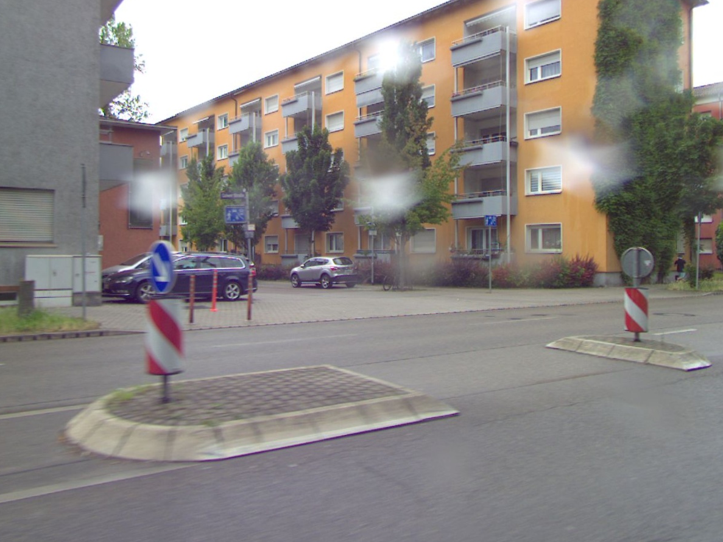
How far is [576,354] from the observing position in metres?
9.22

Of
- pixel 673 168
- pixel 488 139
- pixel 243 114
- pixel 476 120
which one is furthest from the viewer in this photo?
pixel 243 114

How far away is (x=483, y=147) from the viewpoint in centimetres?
3234

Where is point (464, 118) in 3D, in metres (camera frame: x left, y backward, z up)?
(-5.80, -35.12, 8.42)

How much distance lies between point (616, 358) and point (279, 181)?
1321 inches

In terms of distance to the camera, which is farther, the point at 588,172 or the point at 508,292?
the point at 588,172

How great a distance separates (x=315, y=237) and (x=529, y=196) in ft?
56.2

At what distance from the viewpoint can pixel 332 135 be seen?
42.6 meters

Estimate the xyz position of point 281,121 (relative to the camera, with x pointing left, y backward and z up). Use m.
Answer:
(6.41, -46.91, 11.47)

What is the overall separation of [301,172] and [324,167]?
174 centimetres

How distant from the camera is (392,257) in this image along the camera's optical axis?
3175 centimetres

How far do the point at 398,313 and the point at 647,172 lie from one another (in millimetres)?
22988

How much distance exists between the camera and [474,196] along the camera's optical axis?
107ft

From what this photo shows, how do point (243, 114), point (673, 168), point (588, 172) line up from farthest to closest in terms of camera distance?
point (243, 114)
point (588, 172)
point (673, 168)

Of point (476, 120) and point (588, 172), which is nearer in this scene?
point (588, 172)

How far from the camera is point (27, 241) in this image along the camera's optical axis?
47.6 feet

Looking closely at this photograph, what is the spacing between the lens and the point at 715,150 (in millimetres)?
26872

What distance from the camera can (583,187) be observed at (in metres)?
30.0

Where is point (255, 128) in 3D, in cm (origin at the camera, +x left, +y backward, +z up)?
(924, -5105, 1195)

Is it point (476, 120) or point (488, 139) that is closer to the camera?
point (488, 139)

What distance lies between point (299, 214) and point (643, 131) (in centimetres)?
1968

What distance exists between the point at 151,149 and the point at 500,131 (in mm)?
21091

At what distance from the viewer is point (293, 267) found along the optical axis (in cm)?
3211
